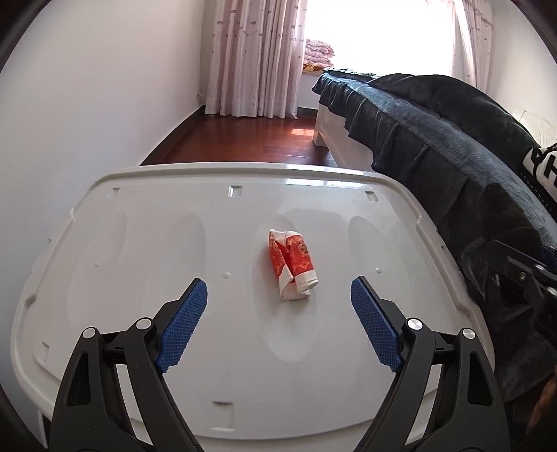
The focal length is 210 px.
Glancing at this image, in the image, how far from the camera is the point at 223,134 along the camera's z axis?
4.572 feet

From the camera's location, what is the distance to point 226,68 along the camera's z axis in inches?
53.46

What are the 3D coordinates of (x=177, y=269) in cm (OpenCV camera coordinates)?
(-11.2, 4.7, 20.9)

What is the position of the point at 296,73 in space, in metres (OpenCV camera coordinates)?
(0.136, -1.269, 1.455)

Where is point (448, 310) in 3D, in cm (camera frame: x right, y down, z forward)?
(21.0, 10.6, 19.1)

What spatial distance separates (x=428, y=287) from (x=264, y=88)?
1.82m

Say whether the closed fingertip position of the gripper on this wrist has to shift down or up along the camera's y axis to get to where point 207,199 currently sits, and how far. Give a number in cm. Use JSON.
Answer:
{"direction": "up", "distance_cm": 7.2}

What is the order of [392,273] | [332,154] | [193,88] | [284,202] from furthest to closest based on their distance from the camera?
[193,88] > [332,154] > [284,202] > [392,273]

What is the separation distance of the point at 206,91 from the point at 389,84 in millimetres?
1579

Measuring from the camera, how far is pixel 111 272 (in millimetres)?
189

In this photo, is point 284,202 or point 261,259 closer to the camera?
point 261,259

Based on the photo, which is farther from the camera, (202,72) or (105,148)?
(202,72)

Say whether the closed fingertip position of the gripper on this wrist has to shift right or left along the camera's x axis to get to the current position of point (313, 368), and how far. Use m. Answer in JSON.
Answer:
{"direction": "right", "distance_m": 0.029}

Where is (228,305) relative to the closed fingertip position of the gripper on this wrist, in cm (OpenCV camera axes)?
(-4.9, 4.1, 5.9)

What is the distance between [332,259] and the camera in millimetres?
240

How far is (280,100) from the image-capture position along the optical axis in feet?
5.28

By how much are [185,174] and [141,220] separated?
0.391ft

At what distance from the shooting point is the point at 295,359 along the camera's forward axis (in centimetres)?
15.8

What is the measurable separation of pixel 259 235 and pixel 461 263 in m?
0.29

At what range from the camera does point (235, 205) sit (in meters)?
0.29

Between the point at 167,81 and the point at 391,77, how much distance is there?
1.17 meters

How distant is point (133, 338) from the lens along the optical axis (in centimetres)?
5.7

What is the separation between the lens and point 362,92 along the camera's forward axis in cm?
58.6

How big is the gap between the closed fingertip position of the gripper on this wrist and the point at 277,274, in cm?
8.6

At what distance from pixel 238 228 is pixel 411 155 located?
14.82 inches

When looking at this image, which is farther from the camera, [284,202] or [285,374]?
[284,202]

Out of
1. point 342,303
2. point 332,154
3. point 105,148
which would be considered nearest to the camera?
point 342,303
